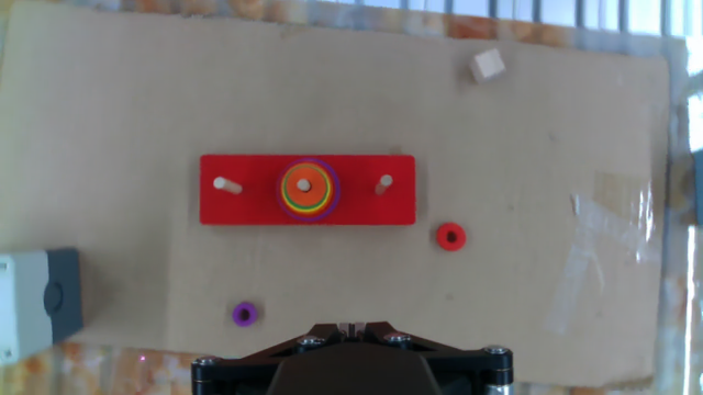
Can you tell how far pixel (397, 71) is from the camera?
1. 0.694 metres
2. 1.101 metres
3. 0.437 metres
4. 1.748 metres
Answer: 3. 0.437 metres
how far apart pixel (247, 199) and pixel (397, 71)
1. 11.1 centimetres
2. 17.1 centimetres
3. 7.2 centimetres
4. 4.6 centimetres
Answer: 2. 17.1 centimetres
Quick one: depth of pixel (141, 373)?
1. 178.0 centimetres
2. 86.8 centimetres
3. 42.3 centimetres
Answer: 3. 42.3 centimetres
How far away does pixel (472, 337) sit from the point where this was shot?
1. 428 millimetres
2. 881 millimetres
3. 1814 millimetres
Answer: 1. 428 millimetres
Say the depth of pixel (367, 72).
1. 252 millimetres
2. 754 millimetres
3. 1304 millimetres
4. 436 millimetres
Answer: 4. 436 millimetres
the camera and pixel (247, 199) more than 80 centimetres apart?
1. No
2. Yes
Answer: 1. No
